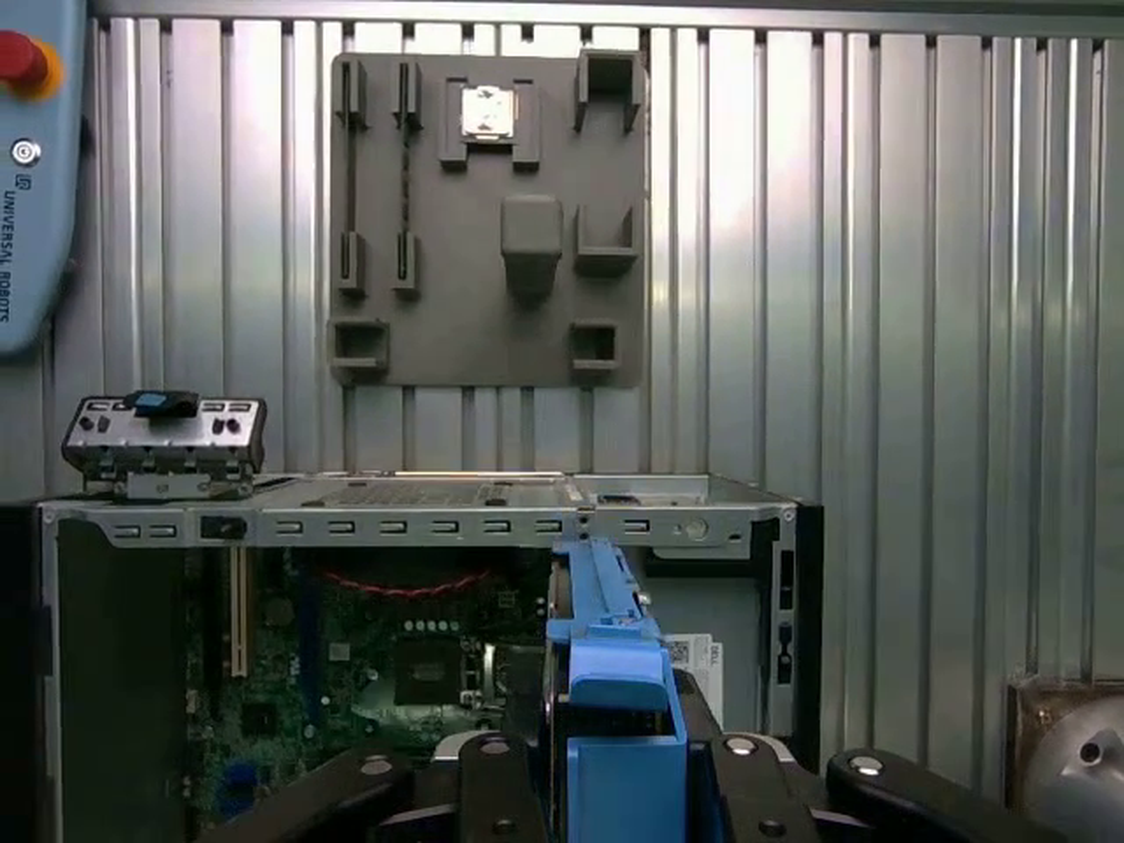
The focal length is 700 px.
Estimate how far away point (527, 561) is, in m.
0.452
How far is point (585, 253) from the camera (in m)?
0.423
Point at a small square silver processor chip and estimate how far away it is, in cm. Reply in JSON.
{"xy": [485, 106], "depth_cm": 44.5}
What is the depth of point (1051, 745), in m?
0.472
